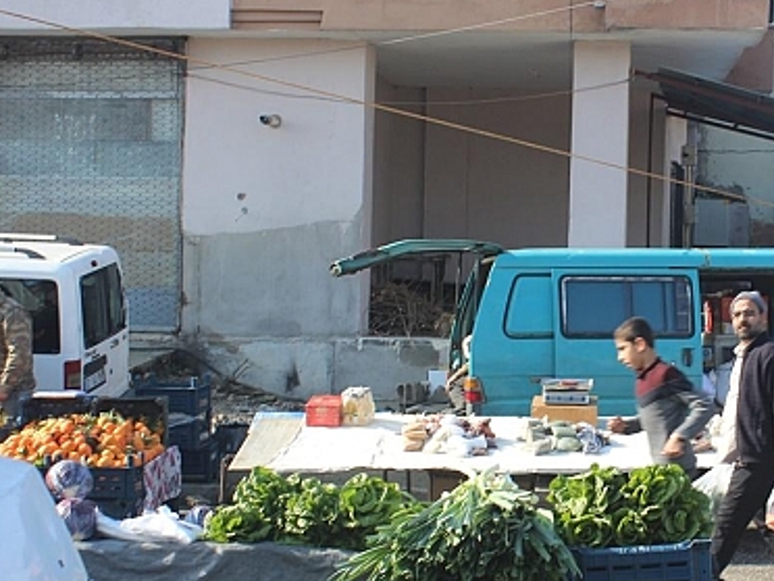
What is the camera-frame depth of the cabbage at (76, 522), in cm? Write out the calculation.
Edge pixels: (76, 498), (76, 540)
True size parallel to the image plane ≈ 18.1 cm
Size in the image = 540 - 498 = 42 px
Focal length ≈ 1450 px
Distance from the camera = focal length × true size / size in the image = 1450 × 18.1 / 42 = 624.9 cm
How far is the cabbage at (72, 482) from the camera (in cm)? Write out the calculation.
Edge pixels: (45, 480), (93, 480)
True size parallel to the image plane ≈ 22.5 cm
Size in the image = 93 - 45 = 48 px
Distance from the camera = focal length × true size / size in the image = 1450 × 22.5 / 48 = 679.7 cm
